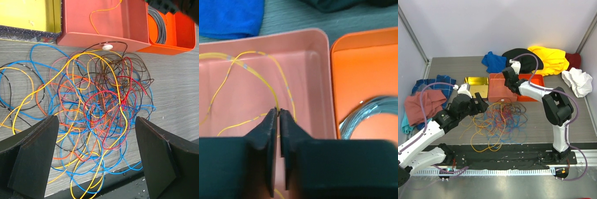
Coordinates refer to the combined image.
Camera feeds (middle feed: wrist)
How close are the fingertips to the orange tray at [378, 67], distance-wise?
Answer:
14.3 cm.
